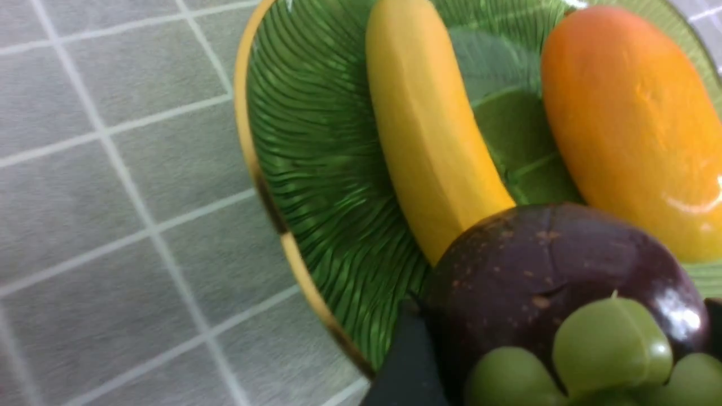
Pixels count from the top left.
* **sensor-to-plate at (316, 169) distance (mm):** 190
* **the plate at (316, 169) distance from the mangosteen at (552, 270) (mm):** 115
* **the spot at pixel (417, 36) → the spot at pixel (674, 221) length (mm):** 123
